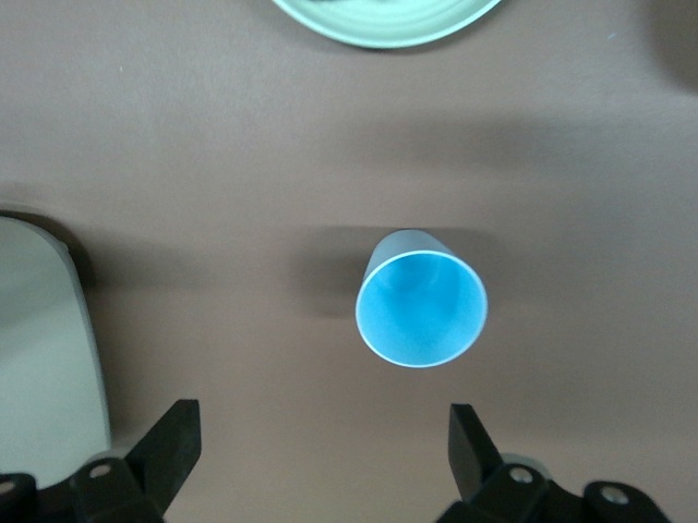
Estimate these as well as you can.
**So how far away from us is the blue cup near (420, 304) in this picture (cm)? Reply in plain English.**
Roughly 31.6 cm from the viewpoint.

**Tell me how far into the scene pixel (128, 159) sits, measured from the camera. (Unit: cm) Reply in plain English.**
Estimated at 30.3 cm.

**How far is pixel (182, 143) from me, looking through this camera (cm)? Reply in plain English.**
It's about 29.8 cm away.

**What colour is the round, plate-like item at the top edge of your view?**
It is mint green.

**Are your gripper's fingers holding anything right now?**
No, there is nothing between the gripper's fingers.

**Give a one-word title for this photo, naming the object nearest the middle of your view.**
Cup

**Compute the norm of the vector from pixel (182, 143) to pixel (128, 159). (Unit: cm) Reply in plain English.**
I get 4.3 cm.

